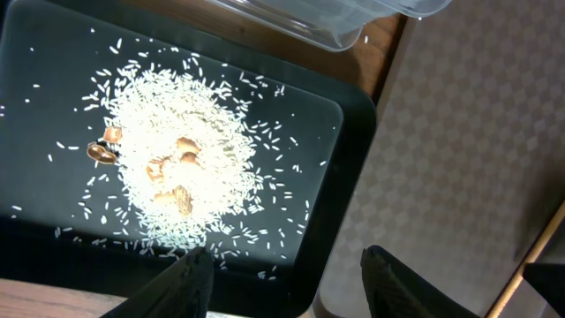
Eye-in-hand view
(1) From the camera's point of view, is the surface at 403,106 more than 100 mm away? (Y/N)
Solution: Y
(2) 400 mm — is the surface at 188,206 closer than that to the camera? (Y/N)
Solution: Y
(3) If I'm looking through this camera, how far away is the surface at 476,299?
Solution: 303 mm
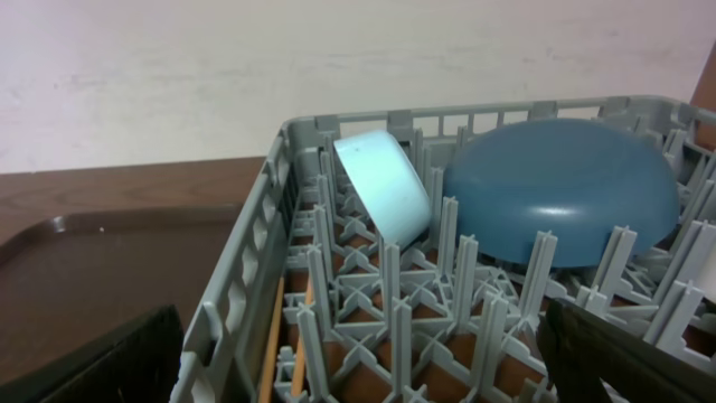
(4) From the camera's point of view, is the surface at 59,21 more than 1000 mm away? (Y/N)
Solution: N
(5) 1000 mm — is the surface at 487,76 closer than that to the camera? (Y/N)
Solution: Y
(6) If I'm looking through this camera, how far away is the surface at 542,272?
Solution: 257 mm
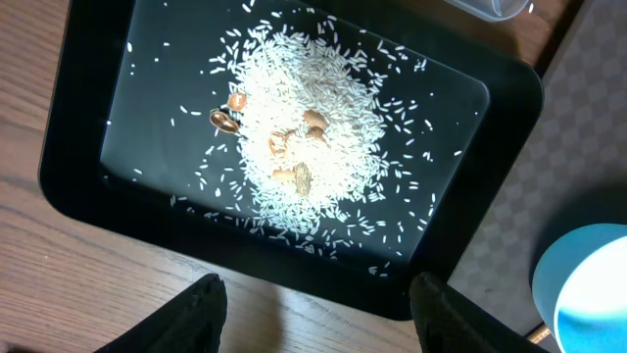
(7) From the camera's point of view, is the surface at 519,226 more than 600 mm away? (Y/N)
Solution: N
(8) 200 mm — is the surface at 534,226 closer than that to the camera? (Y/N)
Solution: N
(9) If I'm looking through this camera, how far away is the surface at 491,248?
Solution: 257 mm
